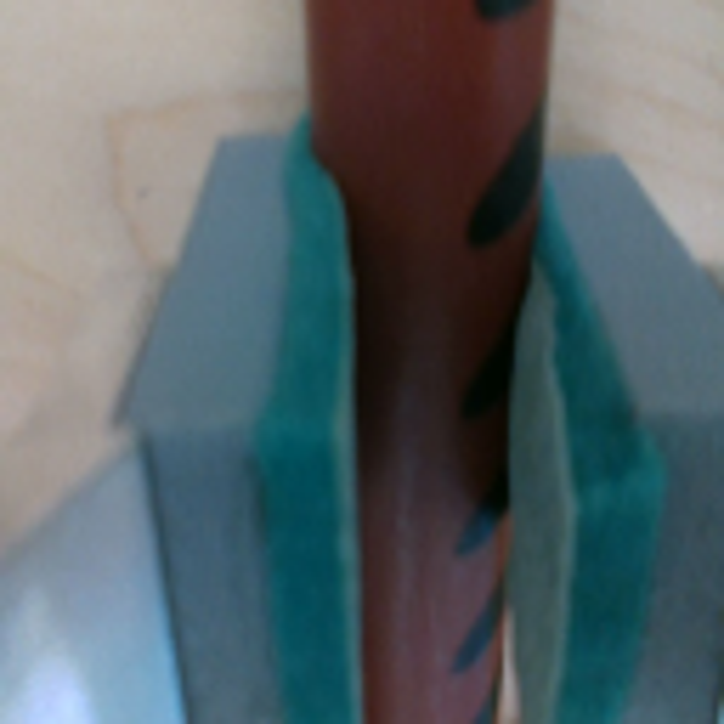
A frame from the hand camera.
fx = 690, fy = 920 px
### Estimate how far from the lens the surface at 658,138 is. In centimetres, please. Digits only.
9.3

### What is the true 3D distance from the surface at 65,53 to the surface at 715,98? In centimetres, please. Digits only.
8.7

### I'd like to know the distance between the surface at 65,127 and the surface at 630,70. In centimetres, please. Digits only.
7.6

### distance the surface at 76,144 and the surface at 658,138
In centimetres, please. Digits only.
8.0

### I'd like the distance from the camera to the surface at 76,144. In centimetres, please. Digits only.
9.7

### depth from camera for the surface at 65,53
In centimetres, please. Digits only.
9.4

### How far does the surface at 625,65 lie from the point of view of this shot? In centimetres, please. Digits only.
8.9

### The surface at 715,98 is how far from the camera? In centimetres, please. Digits only.
9.1

